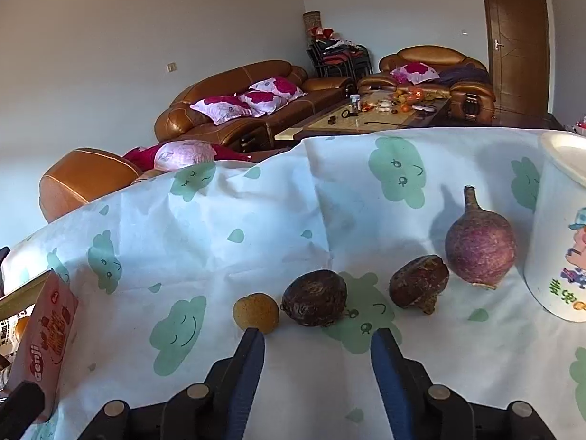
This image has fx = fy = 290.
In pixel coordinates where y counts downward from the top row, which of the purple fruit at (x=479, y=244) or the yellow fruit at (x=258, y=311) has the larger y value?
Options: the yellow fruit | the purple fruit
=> the yellow fruit
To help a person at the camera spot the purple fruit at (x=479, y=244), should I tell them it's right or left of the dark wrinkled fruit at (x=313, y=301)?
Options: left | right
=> right
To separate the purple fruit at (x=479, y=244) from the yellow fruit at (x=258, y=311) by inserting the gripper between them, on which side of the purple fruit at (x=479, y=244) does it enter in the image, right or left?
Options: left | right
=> left
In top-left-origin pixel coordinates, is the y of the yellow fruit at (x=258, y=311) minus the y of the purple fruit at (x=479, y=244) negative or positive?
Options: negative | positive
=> positive
